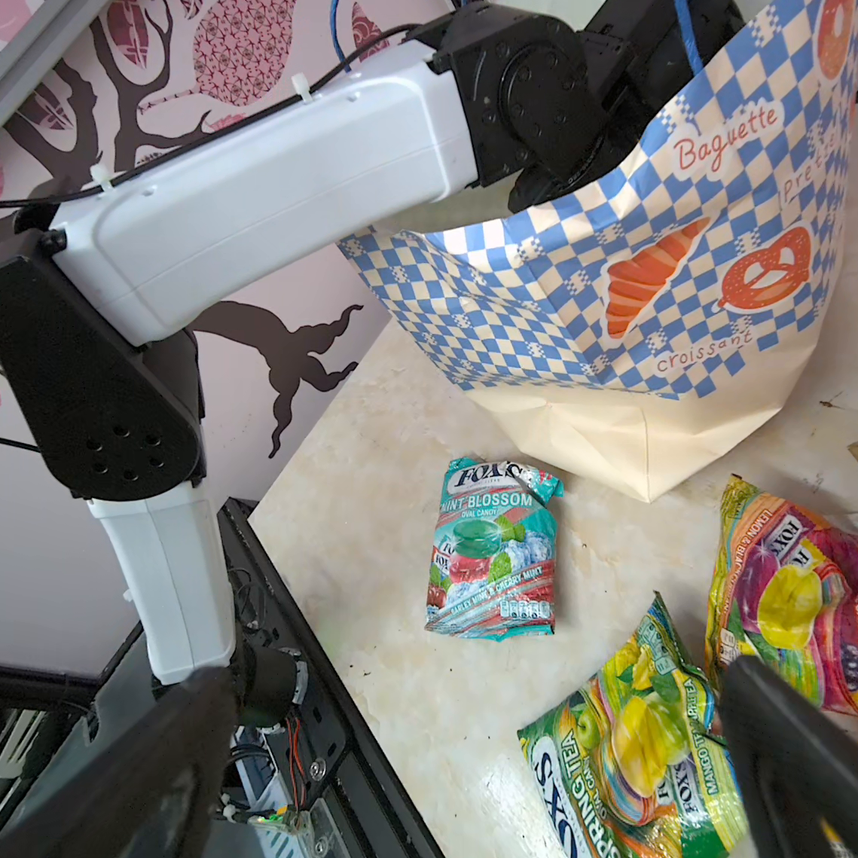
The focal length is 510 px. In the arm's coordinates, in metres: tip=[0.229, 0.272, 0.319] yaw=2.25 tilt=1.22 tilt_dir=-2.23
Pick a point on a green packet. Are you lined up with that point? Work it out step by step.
Green packet: at (628, 761)
Where the gripper would land, going straight down: (741, 788)
Gap right in the picture: about -0.049 m
Gap up in the picture: about 0.011 m
Picture right, in the arm's axes = (cos(yaw), sin(yaw)) = (cos(2.25), sin(2.25)) = (-0.628, 0.778)
Picture up, in the arm's axes = (-sin(yaw), cos(yaw)) = (-0.778, -0.628)
Move = gap right * picture right + gap up * picture up = -0.049 * (-0.628, 0.778) + 0.011 * (-0.778, -0.628) = (0.022, -0.045) m
Target = tip + move = (0.229, 0.272) + (0.022, -0.045) = (0.251, 0.227) m
Length of the move = sqrt(0.022^2 + (-0.045)^2) = 0.050 m
Lined up (within 0.02 m)? 0.050 >= 0.02, so no
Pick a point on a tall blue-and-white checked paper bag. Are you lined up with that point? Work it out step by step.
Tall blue-and-white checked paper bag: at (618, 315)
Where the gripper would land, going straight down: (741, 788)
Gap right in the picture: about 0.029 m (measured parallel to the ground, though from here the point appears left of the landing spot)
Gap up in the picture: about 0.163 m
Picture right, in the arm's axes = (cos(yaw), sin(yaw)) = (cos(2.25), sin(2.25)) = (-0.628, 0.778)
Picture up, in the arm's axes = (-sin(yaw), cos(yaw)) = (-0.778, -0.628)
Move = gap right * picture right + gap up * picture up = 0.029 * (-0.628, 0.778) + 0.163 * (-0.778, -0.628) = (-0.145, -0.080) m
Target = tip + move = (0.229, 0.272) + (-0.145, -0.080) = (0.084, 0.192) m
Length of the move = sqrt((-0.145)^2 + (-0.080)^2) = 0.166 m
Lined up (within 0.02 m)? 0.166 >= 0.02, so no
